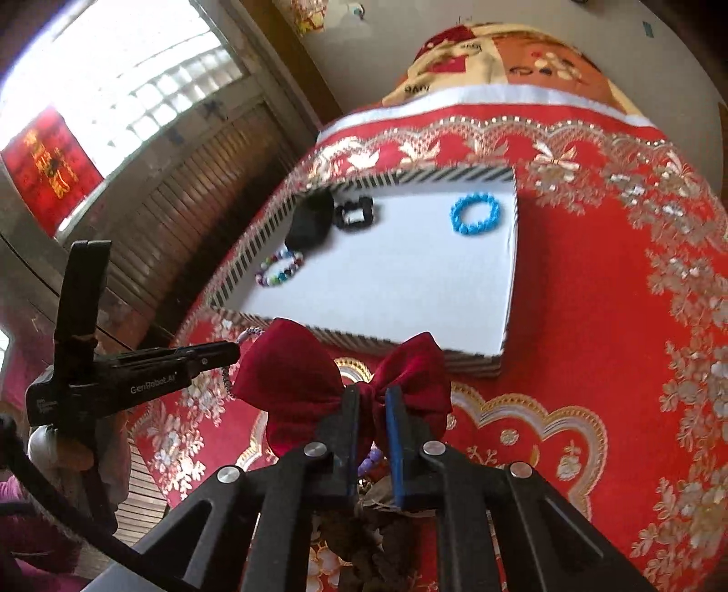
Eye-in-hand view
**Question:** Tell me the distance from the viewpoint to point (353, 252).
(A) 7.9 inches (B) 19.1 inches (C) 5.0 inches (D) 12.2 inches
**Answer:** D

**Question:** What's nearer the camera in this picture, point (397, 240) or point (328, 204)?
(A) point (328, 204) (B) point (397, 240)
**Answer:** B

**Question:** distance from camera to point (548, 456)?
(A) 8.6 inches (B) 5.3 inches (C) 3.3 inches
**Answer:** B

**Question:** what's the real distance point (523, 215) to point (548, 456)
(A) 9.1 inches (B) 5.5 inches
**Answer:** A

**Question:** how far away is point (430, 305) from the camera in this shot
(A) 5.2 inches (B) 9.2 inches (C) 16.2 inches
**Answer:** B

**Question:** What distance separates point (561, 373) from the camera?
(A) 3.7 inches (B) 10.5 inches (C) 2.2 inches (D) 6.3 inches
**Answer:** D

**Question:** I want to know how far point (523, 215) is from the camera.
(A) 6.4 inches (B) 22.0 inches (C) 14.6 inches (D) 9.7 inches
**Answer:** D

